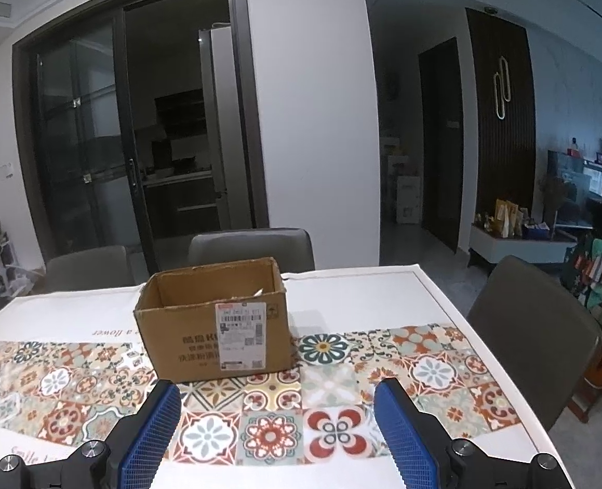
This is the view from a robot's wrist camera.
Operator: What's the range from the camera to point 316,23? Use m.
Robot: 1.31m.
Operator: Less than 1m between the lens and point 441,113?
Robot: No.
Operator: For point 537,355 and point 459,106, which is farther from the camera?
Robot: Point 459,106.
